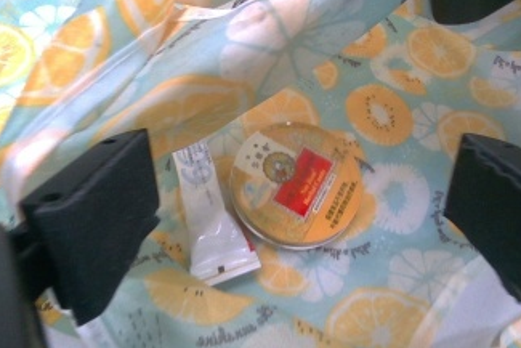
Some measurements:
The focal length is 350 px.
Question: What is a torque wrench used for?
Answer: It is used to tighten a bolt or nut to a specific torque.

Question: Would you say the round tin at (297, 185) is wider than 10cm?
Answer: no

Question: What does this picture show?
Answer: It shows a round gold tin with a red label and a small white packet lying on a fruit-patterned cloth between two black gripper jaws.

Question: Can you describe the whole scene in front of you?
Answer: My black gripper jaws are at the left and right of the view, above a rumpled light blue cloth printed with orange and white fruit slices. Between them lie a round gold container with a red label and a slim white packet next to it.

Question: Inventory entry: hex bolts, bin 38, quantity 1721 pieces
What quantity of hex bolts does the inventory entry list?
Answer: 1721 pieces

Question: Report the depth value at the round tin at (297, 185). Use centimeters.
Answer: 18.2cm

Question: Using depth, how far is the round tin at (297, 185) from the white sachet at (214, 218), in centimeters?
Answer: 4.6cm

